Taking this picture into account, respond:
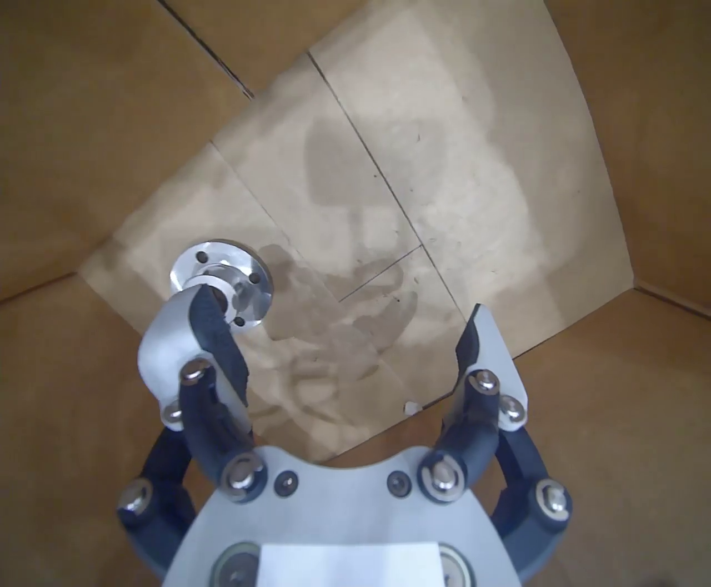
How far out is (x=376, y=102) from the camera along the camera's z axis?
128 millimetres

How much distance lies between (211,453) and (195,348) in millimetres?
31

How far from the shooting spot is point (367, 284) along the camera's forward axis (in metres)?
0.165

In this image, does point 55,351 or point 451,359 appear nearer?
point 55,351

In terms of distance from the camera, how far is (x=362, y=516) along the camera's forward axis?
0.172ft

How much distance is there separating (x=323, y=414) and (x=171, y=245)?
152 mm

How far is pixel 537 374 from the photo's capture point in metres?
0.171

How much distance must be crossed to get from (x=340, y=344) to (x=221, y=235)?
0.099 metres

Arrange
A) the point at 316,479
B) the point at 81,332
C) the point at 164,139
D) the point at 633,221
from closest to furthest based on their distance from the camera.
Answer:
the point at 316,479 < the point at 164,139 < the point at 81,332 < the point at 633,221

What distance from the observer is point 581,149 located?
0.462 ft

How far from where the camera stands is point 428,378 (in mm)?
194

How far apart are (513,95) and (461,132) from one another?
0.106 feet

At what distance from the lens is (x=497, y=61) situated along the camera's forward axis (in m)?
0.123

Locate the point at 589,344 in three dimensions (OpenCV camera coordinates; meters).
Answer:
(0.159, 0.031, 0.165)

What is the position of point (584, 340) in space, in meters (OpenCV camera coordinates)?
(0.159, 0.029, 0.169)

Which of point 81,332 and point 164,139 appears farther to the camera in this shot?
point 81,332

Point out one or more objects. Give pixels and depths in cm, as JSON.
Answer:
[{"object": "round silver metal flange", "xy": [221, 281], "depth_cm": 13.4}, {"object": "box floor", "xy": [432, 183], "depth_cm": 14.4}]

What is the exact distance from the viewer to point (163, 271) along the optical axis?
15.0cm
